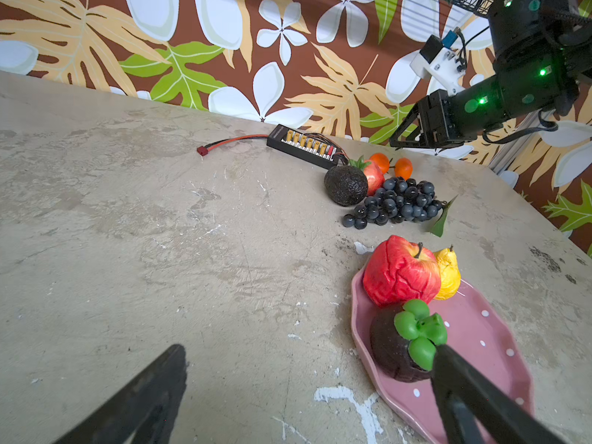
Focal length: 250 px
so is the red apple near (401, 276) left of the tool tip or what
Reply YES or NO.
NO

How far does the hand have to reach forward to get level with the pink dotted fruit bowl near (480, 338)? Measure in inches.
5.3 inches

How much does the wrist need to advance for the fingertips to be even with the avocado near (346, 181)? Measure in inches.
11.3 inches

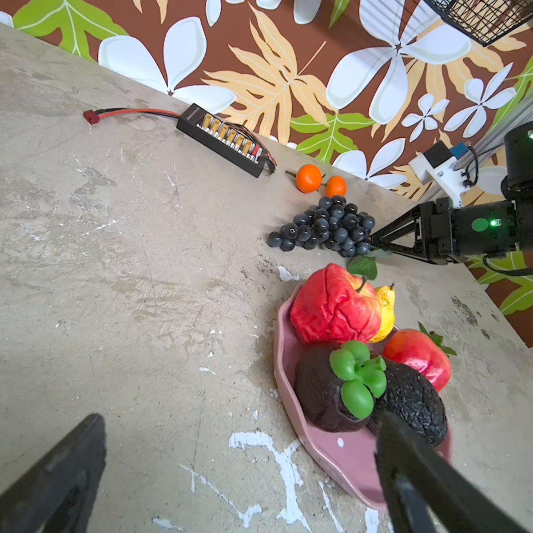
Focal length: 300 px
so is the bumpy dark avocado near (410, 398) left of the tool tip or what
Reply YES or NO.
NO

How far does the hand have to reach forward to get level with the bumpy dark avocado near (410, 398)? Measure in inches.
3.9 inches

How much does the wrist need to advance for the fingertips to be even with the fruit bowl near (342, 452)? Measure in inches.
3.3 inches

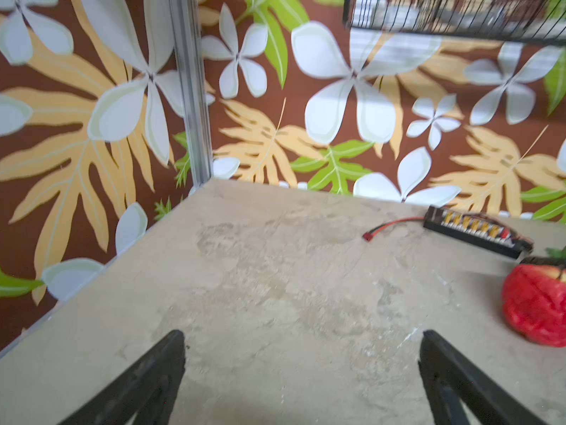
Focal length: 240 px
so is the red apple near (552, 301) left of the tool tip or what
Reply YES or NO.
NO

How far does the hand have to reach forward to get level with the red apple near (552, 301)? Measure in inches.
4.1 inches

